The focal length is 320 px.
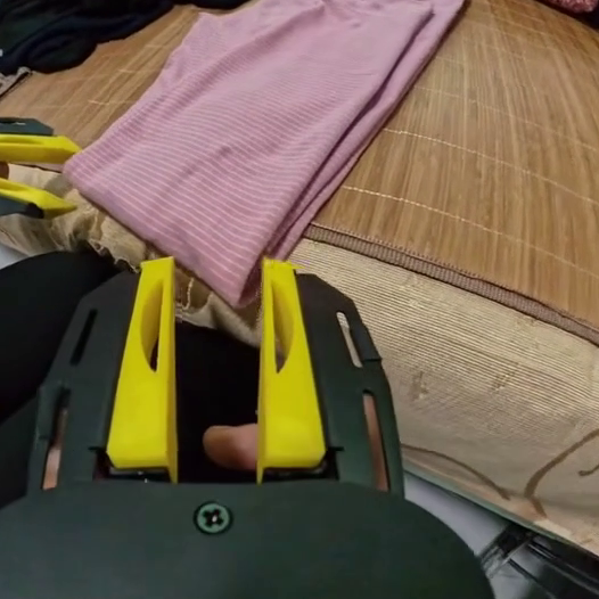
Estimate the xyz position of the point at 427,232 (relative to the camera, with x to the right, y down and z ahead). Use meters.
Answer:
(0.109, -0.053, 0.259)

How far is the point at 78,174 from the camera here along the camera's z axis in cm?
28.3

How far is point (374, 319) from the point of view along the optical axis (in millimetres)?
245

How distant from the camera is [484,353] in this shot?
0.751ft

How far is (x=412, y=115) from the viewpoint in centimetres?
30.8

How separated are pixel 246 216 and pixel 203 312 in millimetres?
98

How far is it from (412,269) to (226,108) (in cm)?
25.0

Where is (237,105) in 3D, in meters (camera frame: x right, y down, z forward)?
(-0.058, -0.209, 0.301)

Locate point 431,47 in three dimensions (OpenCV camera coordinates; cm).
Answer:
(19.4, -31.4, 32.7)

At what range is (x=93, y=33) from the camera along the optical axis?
19.84 inches

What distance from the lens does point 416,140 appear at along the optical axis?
0.295 meters

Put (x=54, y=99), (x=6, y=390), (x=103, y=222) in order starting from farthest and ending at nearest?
(x=54, y=99) > (x=103, y=222) > (x=6, y=390)

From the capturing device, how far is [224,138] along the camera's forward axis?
0.286m

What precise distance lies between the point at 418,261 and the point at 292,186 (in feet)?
0.386

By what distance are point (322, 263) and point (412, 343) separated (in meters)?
0.095

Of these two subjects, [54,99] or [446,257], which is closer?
[446,257]

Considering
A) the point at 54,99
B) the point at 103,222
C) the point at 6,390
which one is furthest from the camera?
the point at 54,99

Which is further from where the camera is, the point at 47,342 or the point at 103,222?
the point at 103,222

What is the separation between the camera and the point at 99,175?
28.3 cm

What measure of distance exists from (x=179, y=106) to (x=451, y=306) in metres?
0.352

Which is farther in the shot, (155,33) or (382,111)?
(155,33)

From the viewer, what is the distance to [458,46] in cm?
35.9

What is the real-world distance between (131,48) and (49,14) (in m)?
0.424
